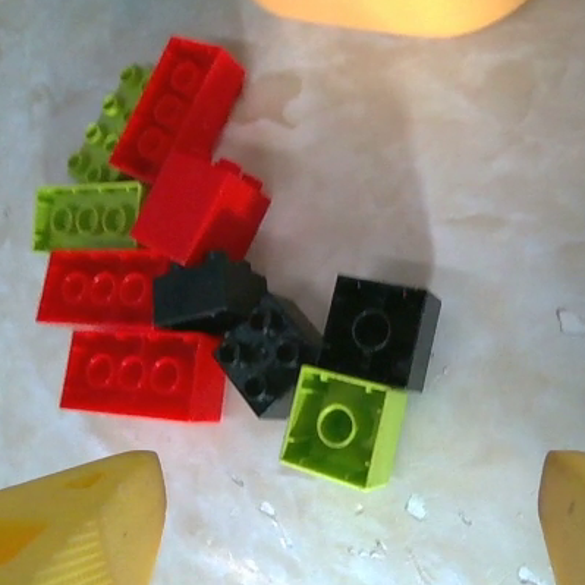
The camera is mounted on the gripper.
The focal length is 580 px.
### Viewed upside down, would the black brick at <381, 330> look higher in the photo than the lime brick at <343, 428>?
A) yes
B) no
B) no

### If the black brick at <381, 330> swapped spots with whatever lies at the centre of the frame, would the centre item head right or left?
A) right
B) left
A) right

